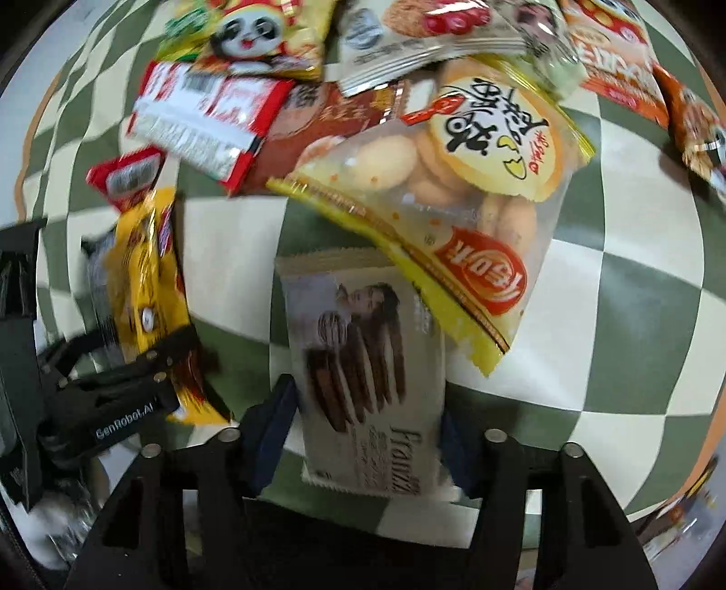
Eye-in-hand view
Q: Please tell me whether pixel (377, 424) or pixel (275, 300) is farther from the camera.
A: Of pixel (377, 424) and pixel (275, 300), the more distant from the viewpoint is pixel (275, 300).
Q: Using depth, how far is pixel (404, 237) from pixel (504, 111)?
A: Pixel (504, 111) lies at a distance from pixel (404, 237) of about 60 millimeters.
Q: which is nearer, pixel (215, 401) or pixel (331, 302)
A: Looking at pixel (215, 401) and pixel (331, 302), what sits nearer the lens is pixel (331, 302).
